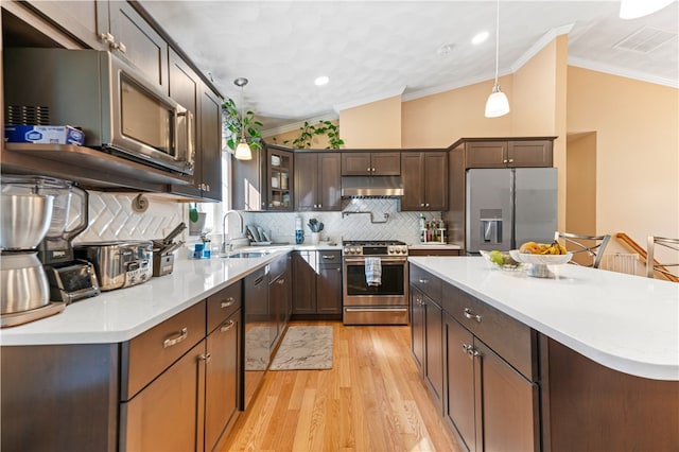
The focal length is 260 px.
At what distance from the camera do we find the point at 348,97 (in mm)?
3775

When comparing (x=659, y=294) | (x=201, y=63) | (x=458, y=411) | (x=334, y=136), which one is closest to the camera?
(x=659, y=294)

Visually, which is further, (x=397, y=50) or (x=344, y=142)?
(x=344, y=142)

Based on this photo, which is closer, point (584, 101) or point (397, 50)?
point (397, 50)

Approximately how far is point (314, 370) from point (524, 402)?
1.75m

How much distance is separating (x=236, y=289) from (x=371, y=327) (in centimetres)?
216

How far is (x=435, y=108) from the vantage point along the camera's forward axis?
4.12 meters

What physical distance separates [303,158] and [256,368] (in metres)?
2.75

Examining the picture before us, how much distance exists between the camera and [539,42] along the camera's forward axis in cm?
339

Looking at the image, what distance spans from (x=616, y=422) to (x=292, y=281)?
3009mm

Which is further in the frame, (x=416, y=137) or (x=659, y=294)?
(x=416, y=137)

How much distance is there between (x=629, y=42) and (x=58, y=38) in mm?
5738

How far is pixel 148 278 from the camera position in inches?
53.3

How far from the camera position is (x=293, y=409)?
5.81 ft

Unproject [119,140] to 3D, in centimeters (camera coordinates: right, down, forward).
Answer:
(-80, -31, 95)

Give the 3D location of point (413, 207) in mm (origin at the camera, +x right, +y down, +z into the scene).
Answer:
(1040, -262, 3715)

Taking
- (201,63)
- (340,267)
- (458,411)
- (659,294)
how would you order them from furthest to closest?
(340,267) → (201,63) → (458,411) → (659,294)

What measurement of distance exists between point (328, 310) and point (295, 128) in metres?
2.93

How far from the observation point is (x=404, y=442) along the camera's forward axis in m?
1.49

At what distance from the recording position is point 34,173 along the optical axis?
36.8 inches

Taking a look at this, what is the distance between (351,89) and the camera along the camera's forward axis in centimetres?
359

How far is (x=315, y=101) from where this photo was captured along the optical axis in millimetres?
3729

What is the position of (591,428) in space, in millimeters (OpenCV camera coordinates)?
(722, 579, 754)
